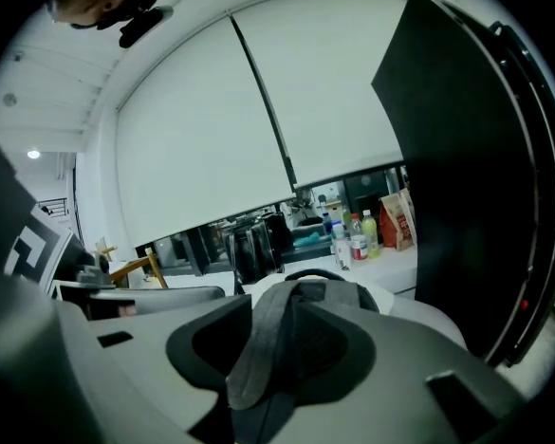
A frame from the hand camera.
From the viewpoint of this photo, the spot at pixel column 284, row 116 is 61 cm away.
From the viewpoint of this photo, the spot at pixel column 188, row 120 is 72 cm away.
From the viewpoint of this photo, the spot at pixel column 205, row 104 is 68 cm away.
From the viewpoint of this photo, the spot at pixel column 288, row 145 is 63 cm away.
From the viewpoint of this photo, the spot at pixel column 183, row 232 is 91 cm away.
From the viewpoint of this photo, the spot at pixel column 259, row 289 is 46 cm away.
